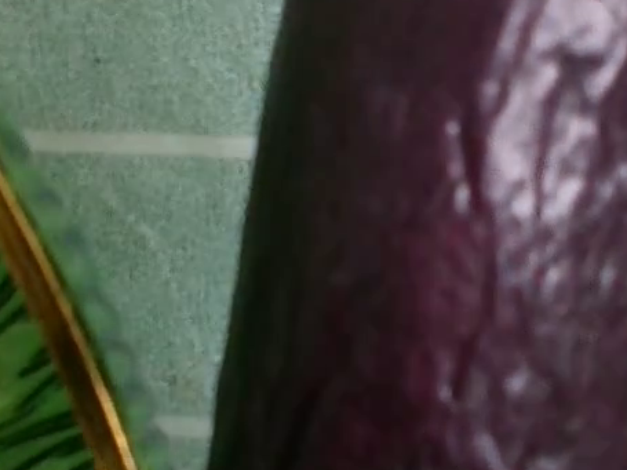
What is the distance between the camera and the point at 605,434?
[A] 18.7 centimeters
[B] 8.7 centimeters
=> B
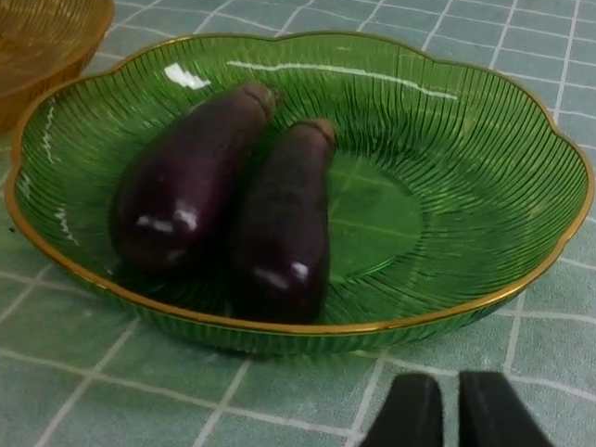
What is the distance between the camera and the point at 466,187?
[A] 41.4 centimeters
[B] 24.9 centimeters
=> A
